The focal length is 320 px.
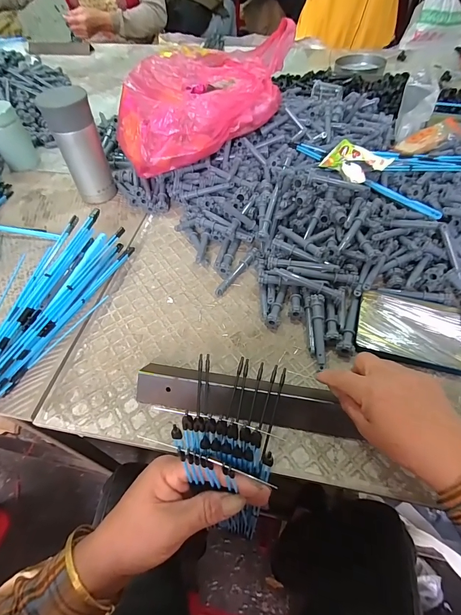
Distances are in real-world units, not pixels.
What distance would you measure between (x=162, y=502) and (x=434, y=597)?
961 mm

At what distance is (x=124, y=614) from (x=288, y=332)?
0.41 meters

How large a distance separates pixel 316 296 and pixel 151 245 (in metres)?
0.28

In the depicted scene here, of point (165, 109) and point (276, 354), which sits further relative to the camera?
point (165, 109)

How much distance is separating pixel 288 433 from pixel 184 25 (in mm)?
2131

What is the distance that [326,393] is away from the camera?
35.1 cm

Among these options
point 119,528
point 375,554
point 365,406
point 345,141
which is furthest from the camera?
point 345,141

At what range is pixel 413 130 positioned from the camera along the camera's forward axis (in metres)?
0.58

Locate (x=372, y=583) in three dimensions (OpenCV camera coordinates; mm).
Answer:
(182, 353, 414)

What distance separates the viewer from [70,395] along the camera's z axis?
1.256ft

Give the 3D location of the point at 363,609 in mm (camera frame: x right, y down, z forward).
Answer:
(165, 373, 401)

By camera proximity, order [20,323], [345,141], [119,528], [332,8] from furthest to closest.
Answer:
[332,8]
[345,141]
[20,323]
[119,528]

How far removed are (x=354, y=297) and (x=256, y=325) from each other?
0.14 m

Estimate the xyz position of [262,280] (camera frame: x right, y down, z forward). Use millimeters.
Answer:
(44, -37, 439)

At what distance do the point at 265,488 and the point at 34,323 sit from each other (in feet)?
1.09

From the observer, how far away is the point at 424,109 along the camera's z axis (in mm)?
524

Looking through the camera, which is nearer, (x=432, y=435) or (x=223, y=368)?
(x=432, y=435)

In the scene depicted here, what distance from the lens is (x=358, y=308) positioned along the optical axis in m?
0.42

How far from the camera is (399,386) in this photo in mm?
272

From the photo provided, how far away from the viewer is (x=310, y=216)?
50.4 cm

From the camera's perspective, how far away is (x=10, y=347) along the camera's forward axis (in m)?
0.38

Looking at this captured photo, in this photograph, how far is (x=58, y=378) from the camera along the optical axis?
396 millimetres

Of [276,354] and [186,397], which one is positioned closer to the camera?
[186,397]
